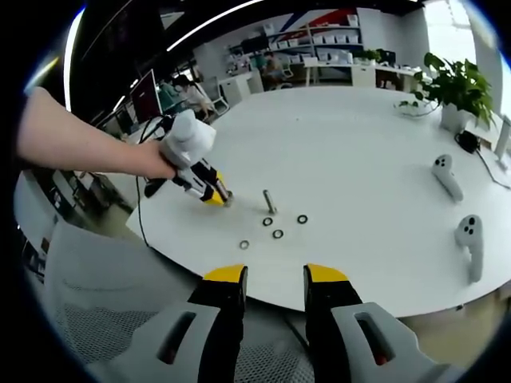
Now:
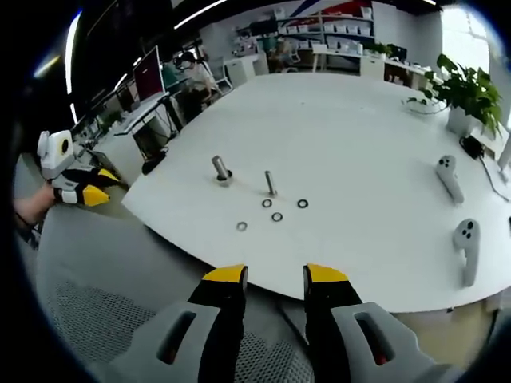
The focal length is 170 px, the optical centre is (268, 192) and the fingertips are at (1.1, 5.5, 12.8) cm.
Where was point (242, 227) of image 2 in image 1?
[244, 246]
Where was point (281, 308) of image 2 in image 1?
[289, 321]
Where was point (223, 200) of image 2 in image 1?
[224, 221]
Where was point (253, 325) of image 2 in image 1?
[259, 338]
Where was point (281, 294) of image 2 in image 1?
[286, 307]
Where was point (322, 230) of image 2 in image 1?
[323, 242]
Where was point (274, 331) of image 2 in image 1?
[280, 343]
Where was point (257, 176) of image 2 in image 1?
[256, 195]
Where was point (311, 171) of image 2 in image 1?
[309, 186]
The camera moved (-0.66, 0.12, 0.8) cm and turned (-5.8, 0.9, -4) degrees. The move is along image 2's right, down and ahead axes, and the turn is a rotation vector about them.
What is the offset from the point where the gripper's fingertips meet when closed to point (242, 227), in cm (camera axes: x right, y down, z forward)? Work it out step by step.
Same point in image 1: (244, 246)
Lens distortion: small
With the camera's turn undone = (244, 246) rotated by (5.8, -0.9, 4) degrees = (239, 226)
Parallax in x = 239 - 242 = -3 px, too small to triangulate
Depth by eye ≈ 28.2 cm
Right of the camera ≈ -4.4 cm
Down from the camera ≈ 6.0 cm
From the fingertips = (right, down, depth) - fingertips = (-4.4, 6.0, 28.2) - (1.1, 5.5, 12.8) = (-5.5, 0.5, 15.4) cm
Would closing now pinch that exact spot? no
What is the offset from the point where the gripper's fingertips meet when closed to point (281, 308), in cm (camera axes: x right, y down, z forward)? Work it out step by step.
Same point in image 1: (289, 321)
Lens distortion: too large to triangulate
Depth by eye ≈ 19.2 cm
Right of the camera ≈ 1.8 cm
Down from the camera ≈ 15.8 cm
From the fingertips = (right, down, depth) - fingertips = (1.8, 15.8, 19.2) - (1.1, 5.5, 12.8) = (0.7, 10.3, 6.4) cm
Would closing now pinch that exact spot? no
